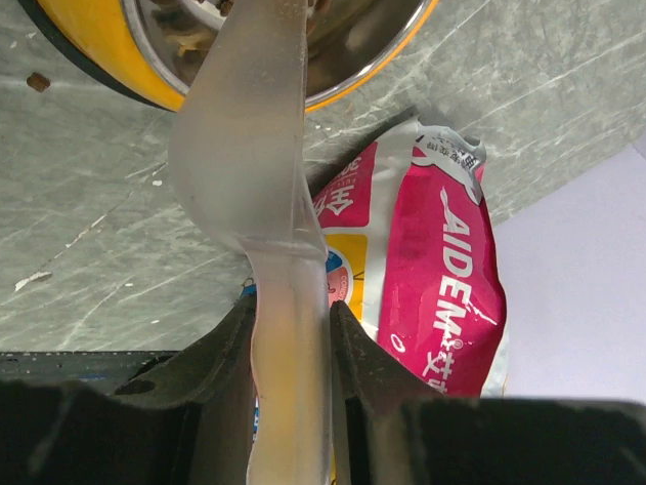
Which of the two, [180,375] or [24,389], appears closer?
[24,389]

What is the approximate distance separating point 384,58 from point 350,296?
155mm

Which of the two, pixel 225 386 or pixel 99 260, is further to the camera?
pixel 99 260

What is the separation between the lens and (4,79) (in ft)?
0.65

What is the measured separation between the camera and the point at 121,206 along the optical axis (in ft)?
1.01

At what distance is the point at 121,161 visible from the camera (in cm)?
27.3

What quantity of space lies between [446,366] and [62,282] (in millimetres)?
309

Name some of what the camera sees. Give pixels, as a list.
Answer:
- translucent scoop (240, 149)

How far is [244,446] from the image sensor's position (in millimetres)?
104

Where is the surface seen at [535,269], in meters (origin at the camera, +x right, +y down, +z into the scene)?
(0.365, 0.046, 0.763)

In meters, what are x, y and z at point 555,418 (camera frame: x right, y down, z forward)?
(0.017, 0.013, 0.032)

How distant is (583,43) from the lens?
0.39 meters

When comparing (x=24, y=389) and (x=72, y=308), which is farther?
(x=72, y=308)

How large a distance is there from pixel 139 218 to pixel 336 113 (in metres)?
0.17

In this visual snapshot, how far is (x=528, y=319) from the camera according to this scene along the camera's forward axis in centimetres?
75.4

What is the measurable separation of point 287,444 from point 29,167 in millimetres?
228

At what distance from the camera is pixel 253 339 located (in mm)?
115

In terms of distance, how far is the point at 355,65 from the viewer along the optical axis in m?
0.23
